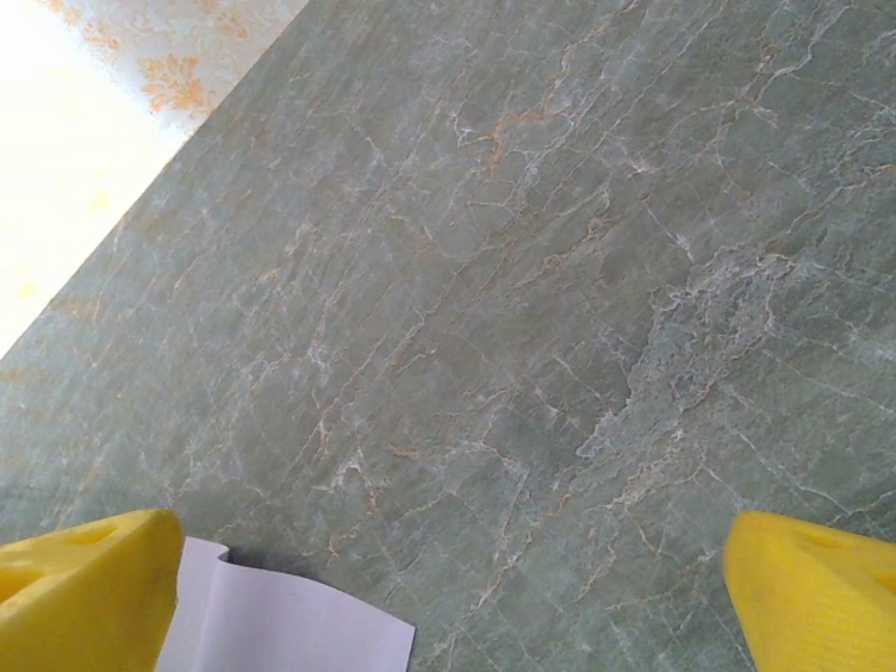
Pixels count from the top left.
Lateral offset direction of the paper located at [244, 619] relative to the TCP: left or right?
Left, no doubt.
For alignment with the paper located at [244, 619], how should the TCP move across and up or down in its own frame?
You'd move 0.106 metres left and 0.177 metres down.
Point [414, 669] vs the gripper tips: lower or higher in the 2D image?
In the 2D image, point [414, 669] appears lower than the gripper tips.
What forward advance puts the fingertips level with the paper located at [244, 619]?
0.114 metres more.
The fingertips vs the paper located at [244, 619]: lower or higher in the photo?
The fingertips are higher in the photo.
